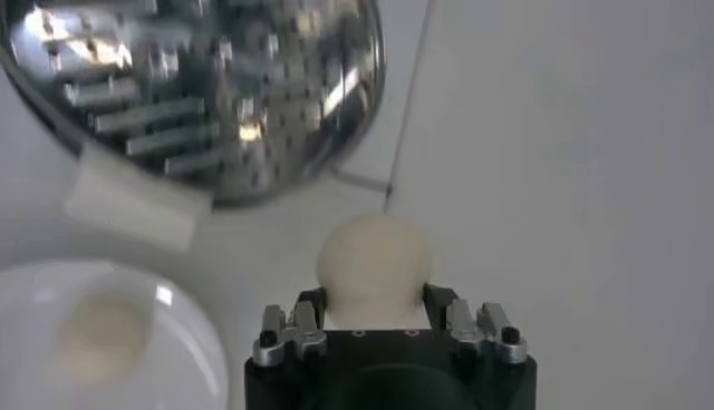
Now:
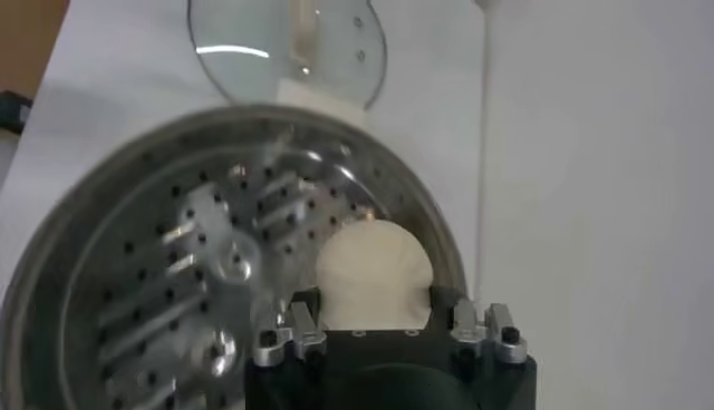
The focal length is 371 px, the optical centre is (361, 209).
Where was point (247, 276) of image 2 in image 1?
out of view
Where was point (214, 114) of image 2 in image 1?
out of view
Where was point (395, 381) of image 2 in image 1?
on the gripper
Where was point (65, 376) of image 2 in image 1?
out of view
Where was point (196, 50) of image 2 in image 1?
out of view
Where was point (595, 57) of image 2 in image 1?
out of view
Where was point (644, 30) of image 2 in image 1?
out of view
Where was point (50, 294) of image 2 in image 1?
out of view
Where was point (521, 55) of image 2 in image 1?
out of view
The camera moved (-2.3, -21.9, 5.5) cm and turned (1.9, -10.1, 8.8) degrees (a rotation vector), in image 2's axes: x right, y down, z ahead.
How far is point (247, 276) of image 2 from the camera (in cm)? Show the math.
In image 1: out of view, so can't triangulate
Depth ≈ 30.5 cm
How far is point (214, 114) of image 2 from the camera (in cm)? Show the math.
In image 1: out of view, so can't triangulate
Depth ≈ 24.9 cm
